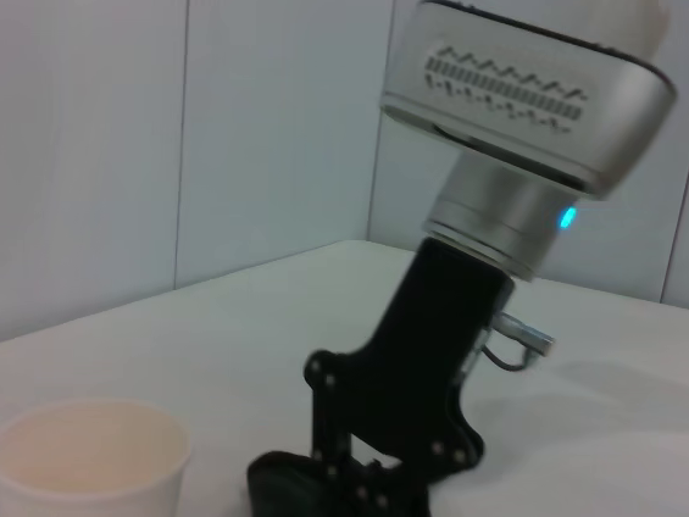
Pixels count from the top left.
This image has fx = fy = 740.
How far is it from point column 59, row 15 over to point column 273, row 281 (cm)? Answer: Around 34.4 cm.
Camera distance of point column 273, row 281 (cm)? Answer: Around 79.1 cm.
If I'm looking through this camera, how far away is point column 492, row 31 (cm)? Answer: Around 28.4 cm.
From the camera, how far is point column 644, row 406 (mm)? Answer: Around 574 mm.
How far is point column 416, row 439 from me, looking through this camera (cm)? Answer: Around 33.1 cm.
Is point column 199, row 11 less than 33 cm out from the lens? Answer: No.
